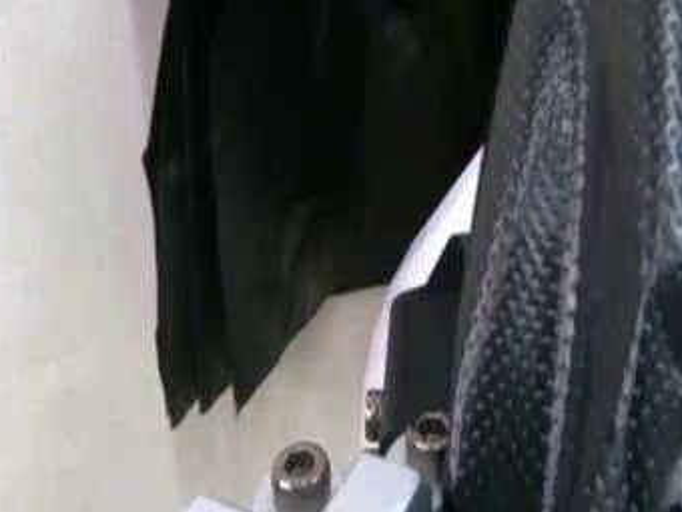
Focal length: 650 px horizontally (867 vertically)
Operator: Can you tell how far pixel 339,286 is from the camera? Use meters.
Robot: Pixel 339,286 sits about 0.42 m away.
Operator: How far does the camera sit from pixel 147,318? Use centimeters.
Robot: Approximately 39 cm.
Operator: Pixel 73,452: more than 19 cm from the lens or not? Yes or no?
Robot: yes
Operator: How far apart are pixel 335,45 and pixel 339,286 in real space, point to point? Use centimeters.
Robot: Somewhere around 12 cm.
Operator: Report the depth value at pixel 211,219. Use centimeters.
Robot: It's roughly 31 cm from the lens.
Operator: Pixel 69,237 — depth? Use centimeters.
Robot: The camera is 36 cm from pixel 69,237.
